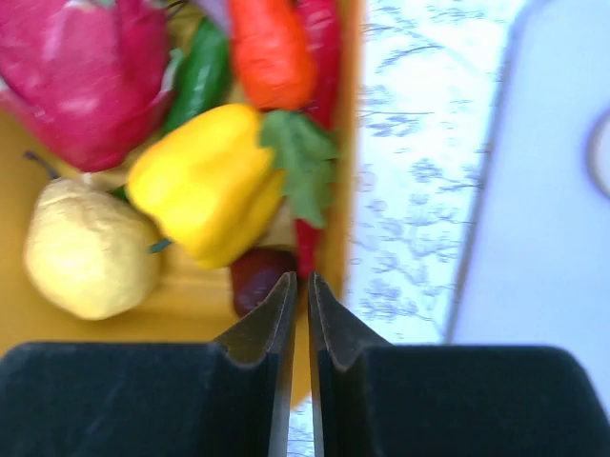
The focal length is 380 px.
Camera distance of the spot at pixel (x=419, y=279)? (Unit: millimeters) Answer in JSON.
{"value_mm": 259}
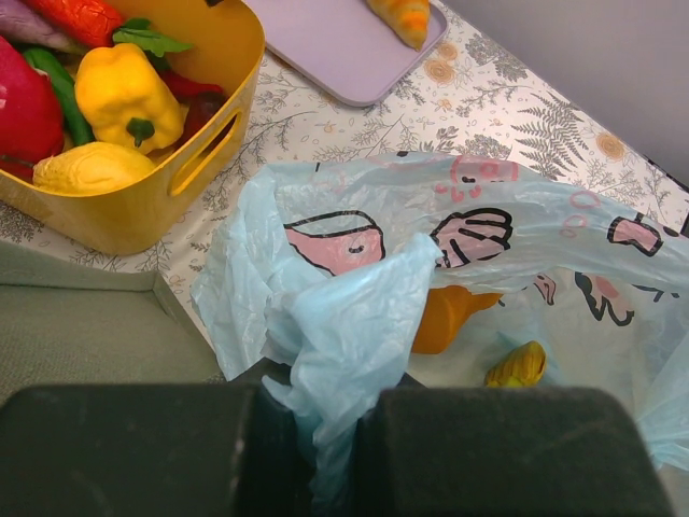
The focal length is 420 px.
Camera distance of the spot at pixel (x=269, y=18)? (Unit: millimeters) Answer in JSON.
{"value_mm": 474}
